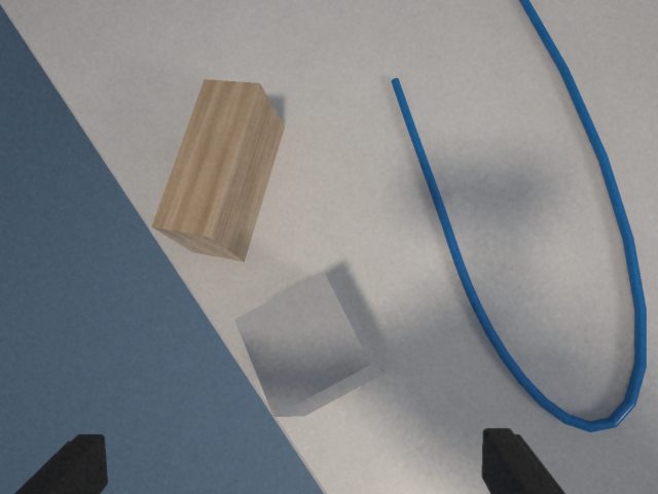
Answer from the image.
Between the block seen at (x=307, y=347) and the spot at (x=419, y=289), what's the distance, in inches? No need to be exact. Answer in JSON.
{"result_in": 3}
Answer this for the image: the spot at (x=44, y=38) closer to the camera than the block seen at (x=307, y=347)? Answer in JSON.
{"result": false}
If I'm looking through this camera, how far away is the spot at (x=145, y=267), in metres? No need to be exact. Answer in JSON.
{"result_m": 1.43}
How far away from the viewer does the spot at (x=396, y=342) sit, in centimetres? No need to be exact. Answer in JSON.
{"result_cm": 26}
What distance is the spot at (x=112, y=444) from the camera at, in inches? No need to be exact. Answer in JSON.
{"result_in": 50}
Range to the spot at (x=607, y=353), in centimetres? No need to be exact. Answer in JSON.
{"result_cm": 24}
